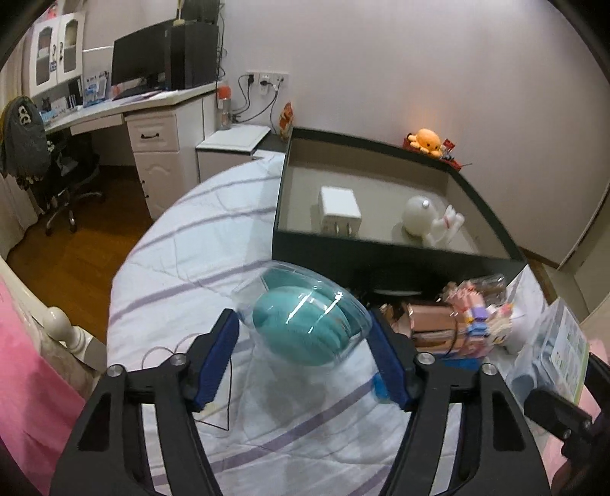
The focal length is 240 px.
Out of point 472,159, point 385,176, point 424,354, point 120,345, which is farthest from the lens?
point 472,159

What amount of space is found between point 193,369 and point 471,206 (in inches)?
14.90

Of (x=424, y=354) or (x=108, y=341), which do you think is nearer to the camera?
(x=424, y=354)

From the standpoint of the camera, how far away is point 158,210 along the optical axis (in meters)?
1.142

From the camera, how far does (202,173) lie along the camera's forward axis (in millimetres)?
1122

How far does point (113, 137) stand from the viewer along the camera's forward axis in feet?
4.386

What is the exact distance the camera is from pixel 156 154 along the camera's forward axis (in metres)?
0.886

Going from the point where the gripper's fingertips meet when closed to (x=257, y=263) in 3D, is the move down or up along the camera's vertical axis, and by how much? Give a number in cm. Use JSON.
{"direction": "up", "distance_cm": 2.4}

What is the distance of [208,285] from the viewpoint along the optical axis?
17.3cm

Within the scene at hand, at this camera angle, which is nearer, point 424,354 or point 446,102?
point 424,354

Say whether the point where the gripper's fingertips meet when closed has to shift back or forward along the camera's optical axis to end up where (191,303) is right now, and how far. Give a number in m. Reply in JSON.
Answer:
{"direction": "forward", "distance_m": 0.028}

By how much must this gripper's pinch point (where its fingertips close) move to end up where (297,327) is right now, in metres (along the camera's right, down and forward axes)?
(0.000, -0.004, -0.039)

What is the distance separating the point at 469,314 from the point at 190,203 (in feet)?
0.949

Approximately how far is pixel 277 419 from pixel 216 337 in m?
0.070

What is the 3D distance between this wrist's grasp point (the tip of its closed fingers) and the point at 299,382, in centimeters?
4.9

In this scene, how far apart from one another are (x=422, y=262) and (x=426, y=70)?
1390 millimetres

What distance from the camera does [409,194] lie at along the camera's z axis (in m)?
0.328

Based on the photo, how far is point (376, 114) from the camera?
113.7 centimetres

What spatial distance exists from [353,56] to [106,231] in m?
1.772

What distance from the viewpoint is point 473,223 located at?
27.3 cm

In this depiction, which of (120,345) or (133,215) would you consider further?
(133,215)

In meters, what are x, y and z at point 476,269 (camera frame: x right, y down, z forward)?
(0.169, 0.017, 0.177)

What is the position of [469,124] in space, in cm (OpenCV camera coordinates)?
(106.9, -79.9, 102.5)

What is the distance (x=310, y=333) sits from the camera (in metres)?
0.091

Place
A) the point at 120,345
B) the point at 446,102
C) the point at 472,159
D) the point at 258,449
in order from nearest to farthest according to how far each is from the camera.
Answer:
the point at 258,449, the point at 120,345, the point at 446,102, the point at 472,159

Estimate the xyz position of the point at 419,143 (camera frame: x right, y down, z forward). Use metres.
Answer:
(0.642, -0.578, 1.045)

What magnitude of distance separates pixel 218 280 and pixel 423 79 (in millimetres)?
1459
